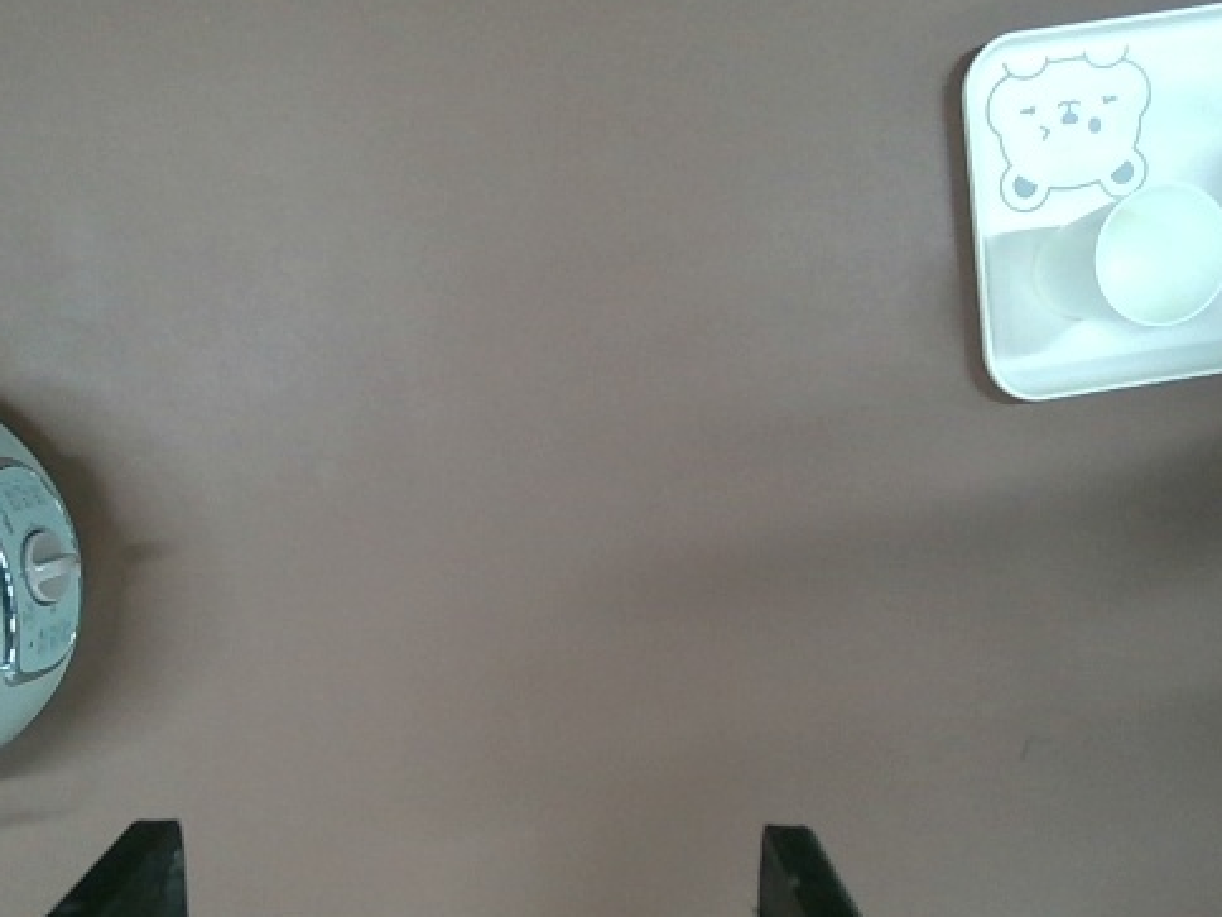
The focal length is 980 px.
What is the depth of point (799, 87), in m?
0.592
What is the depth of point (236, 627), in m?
0.625
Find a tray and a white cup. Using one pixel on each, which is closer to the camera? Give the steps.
Tray: pixel (1089, 112), depth ~ 59.7 cm
White cup: pixel (1144, 258), depth ~ 52.7 cm
Compare the depths: 52.7 < 59.7
Answer: white cup
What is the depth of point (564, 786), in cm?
64.7
